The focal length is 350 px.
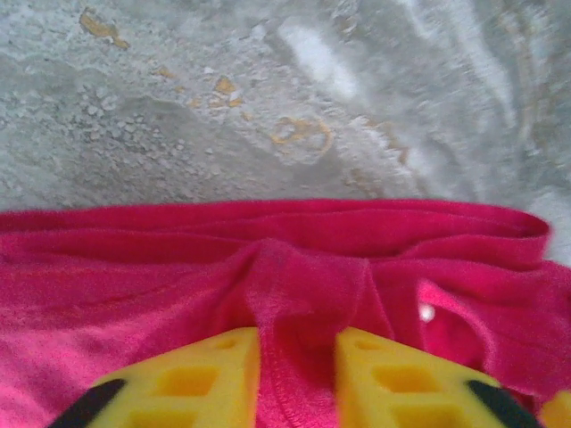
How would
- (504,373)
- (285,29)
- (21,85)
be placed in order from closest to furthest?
(21,85), (285,29), (504,373)

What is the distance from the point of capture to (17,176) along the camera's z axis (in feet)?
0.29

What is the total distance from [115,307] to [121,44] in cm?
6.9

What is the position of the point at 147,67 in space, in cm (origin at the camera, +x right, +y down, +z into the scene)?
(-3.9, -4.0, 9.4)

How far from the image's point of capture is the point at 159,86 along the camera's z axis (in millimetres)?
97

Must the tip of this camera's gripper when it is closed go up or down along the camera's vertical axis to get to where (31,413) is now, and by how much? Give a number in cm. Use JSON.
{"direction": "down", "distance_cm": 1.7}

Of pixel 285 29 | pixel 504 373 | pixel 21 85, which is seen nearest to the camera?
pixel 21 85

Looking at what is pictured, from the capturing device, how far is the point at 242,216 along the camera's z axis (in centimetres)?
11.2

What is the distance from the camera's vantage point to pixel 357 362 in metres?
0.07

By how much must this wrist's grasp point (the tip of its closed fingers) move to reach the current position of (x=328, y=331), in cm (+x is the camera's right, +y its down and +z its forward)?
(0.9, -0.4, 0.0)

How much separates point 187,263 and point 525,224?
5.87 inches

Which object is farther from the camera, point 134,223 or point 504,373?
point 504,373

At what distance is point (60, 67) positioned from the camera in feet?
0.28

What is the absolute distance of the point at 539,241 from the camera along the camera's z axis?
150 mm

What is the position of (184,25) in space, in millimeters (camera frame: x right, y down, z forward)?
(-29, -52, 95)

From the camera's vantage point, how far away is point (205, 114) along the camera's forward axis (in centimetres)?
10.3

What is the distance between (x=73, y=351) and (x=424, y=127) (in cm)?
13.7

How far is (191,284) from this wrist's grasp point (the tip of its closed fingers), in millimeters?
33

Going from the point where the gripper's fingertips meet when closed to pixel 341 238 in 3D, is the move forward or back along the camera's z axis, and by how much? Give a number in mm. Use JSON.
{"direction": "forward", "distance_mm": 31}

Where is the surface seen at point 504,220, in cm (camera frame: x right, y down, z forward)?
(9.7, 0.3, 15.7)

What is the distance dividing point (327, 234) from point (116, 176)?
0.07 meters

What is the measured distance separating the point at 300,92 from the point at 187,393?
0.296ft

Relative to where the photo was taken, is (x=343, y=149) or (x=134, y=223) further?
(x=343, y=149)

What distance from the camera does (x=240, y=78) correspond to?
0.343 feet

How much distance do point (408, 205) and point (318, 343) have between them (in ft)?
0.24

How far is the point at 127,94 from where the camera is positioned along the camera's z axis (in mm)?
94

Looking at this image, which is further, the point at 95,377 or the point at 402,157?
the point at 402,157
